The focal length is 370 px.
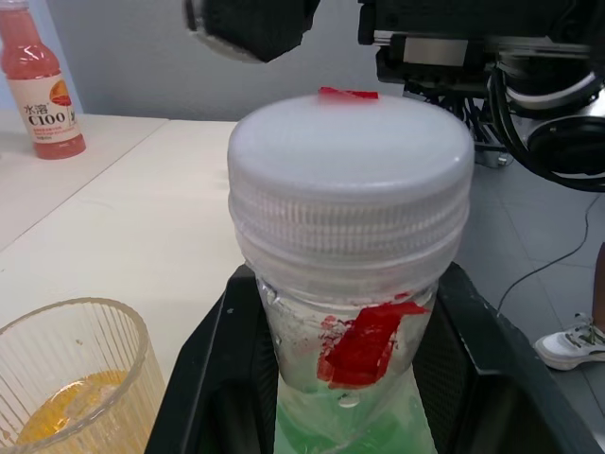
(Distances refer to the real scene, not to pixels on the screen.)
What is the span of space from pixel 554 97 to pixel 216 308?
28.9cm

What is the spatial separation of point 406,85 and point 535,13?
4.4cm

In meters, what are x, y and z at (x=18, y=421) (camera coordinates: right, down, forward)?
(-0.118, 0.081, 0.152)

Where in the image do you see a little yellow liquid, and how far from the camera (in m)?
(65, 408), 0.170 m

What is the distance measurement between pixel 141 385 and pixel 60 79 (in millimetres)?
501

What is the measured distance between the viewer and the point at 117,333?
173 mm

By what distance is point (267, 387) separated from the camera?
0.063 meters

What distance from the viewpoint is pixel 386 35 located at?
121 mm

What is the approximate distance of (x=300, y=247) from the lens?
0.168 ft

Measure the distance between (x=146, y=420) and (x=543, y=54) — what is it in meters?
0.192

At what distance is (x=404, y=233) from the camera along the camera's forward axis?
5.1 cm

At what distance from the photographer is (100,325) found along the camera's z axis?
0.172m

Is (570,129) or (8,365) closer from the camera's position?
(8,365)

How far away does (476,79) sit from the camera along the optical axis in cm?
11.9

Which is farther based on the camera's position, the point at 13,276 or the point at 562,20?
the point at 13,276

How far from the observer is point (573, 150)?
265mm

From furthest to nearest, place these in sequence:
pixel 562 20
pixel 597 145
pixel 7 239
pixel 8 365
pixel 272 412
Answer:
pixel 7 239
pixel 597 145
pixel 8 365
pixel 562 20
pixel 272 412

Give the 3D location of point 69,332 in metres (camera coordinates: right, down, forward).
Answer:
(-0.108, 0.049, 0.170)
